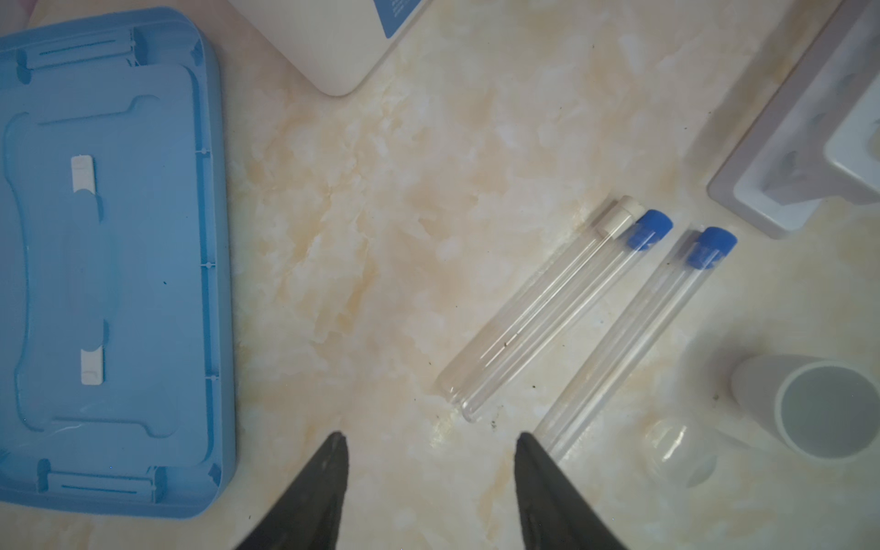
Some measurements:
Looking at this image, would you say the gripper sits to the right of the white-capped tube @ <537, 305>?
No
Considering only straight-line distance, is the white rack @ <761, 191> more than 500 mm from the gripper's fingertips?
No
Which direction on screen, down or up, brings the white-capped tube @ <537, 305> to the white rack @ <761, 191>?
Up
